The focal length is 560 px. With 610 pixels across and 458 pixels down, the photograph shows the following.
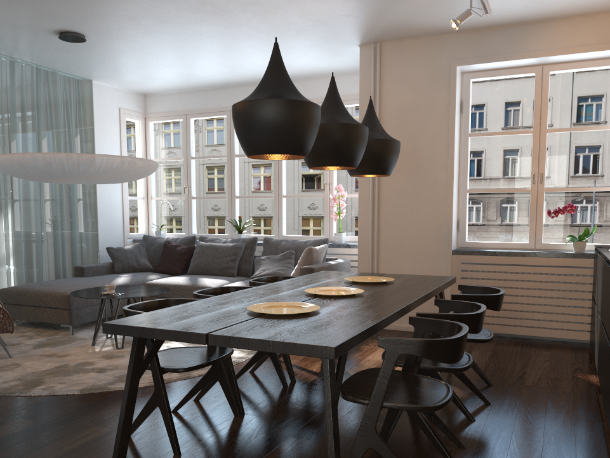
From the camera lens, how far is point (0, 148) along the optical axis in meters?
5.92

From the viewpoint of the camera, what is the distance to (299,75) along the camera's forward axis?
6858 millimetres

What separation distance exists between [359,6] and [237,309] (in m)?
2.94

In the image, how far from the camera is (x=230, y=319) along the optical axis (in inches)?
97.8

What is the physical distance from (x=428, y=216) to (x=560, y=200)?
166 feet

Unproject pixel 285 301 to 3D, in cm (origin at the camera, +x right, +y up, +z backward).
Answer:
(-10, -39, -302)

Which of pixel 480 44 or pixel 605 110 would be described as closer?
pixel 480 44

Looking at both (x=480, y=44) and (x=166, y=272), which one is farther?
(x=166, y=272)

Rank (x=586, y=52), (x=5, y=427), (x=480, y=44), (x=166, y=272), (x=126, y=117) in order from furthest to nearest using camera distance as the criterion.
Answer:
(x=126, y=117)
(x=166, y=272)
(x=480, y=44)
(x=586, y=52)
(x=5, y=427)

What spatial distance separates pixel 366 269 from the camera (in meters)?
5.65

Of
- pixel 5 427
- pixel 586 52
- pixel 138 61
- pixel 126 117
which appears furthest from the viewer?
pixel 126 117

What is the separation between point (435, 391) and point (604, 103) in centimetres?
5497

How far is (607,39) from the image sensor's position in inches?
187

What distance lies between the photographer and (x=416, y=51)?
213 inches

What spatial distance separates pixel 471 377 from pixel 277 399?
144 cm

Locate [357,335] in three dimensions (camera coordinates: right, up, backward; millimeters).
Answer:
(205, -416, -2180)

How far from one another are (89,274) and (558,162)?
170ft

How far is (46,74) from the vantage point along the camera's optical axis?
6460mm

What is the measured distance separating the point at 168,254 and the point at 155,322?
178 inches

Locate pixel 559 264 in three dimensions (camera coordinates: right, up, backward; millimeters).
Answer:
(2232, -312, -4902)

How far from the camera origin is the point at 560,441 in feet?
9.10

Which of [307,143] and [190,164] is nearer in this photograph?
[307,143]

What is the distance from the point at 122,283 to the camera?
594 cm
